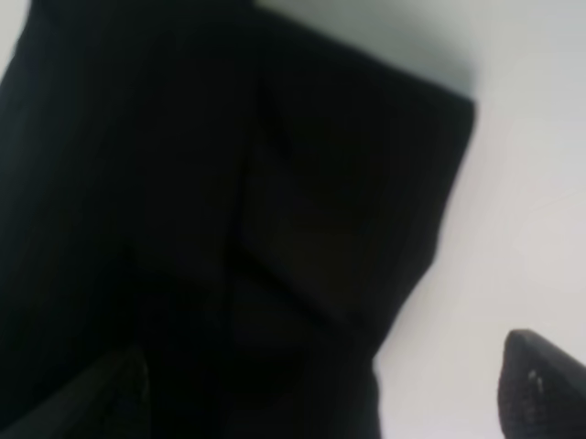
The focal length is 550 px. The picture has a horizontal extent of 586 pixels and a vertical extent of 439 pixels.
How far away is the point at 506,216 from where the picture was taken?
0.806ft

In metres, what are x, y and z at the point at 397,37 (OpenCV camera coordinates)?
(0.043, -0.079, 0.240)

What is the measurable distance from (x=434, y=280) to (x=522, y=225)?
0.149ft

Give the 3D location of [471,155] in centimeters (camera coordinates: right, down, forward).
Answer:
(7.5, -2.9, 24.3)

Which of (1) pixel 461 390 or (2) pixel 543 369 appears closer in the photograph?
(2) pixel 543 369

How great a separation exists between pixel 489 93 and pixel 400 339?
114 millimetres

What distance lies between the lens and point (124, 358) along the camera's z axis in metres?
0.110

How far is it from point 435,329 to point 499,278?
0.036m

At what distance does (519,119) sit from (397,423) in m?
0.144

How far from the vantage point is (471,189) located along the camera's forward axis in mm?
244

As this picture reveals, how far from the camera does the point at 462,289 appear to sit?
0.247 meters

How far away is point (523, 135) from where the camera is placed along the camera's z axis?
0.244 metres

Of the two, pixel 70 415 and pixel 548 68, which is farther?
pixel 548 68

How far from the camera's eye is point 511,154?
244 mm

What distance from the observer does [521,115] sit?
0.243m

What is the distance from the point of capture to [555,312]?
249 mm

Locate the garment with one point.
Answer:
(211, 210)
